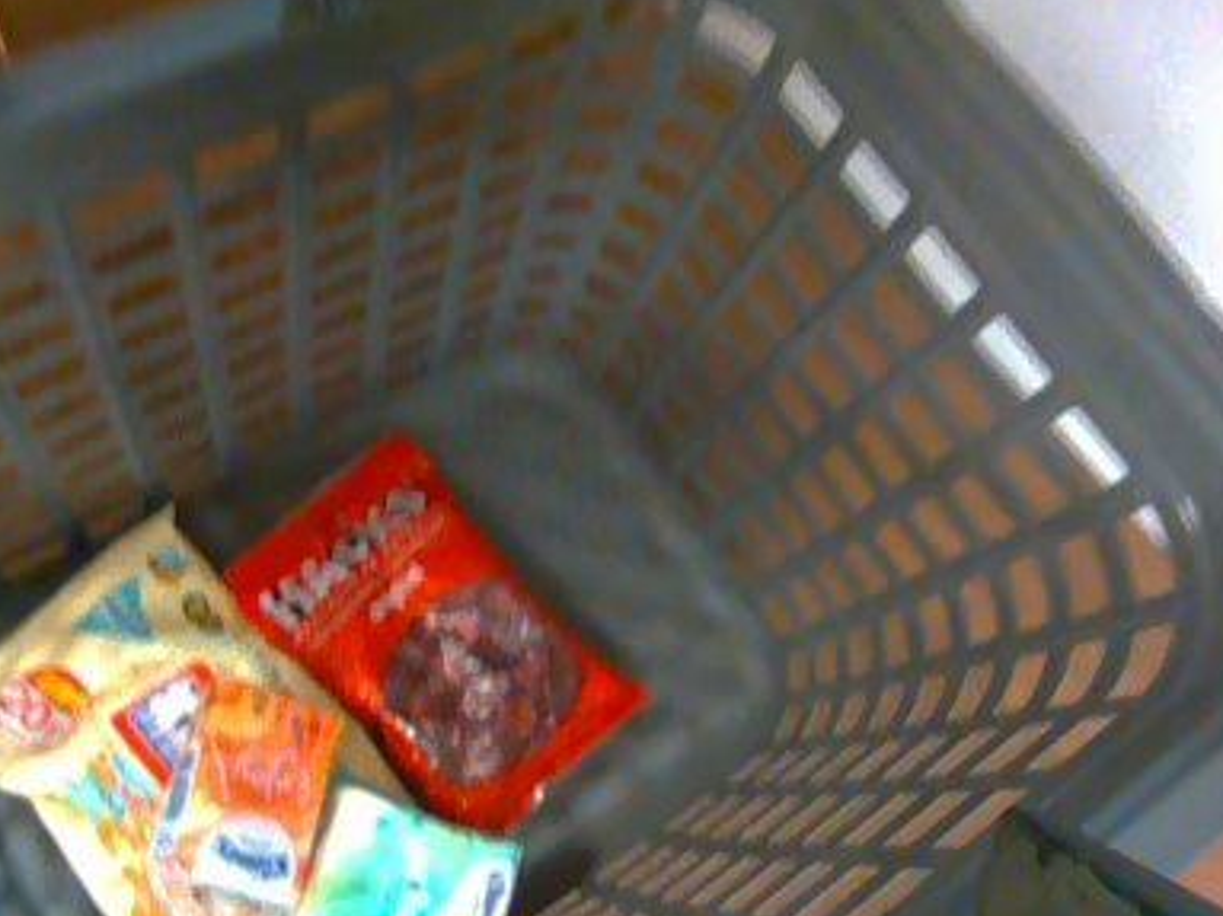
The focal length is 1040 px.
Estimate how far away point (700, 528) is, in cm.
49.6
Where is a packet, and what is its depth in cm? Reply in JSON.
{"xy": [410, 885], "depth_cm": 37.4}
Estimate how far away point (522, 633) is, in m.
0.45
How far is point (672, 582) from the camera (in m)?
0.49
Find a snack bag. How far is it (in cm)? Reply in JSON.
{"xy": [375, 585], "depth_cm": 44.3}
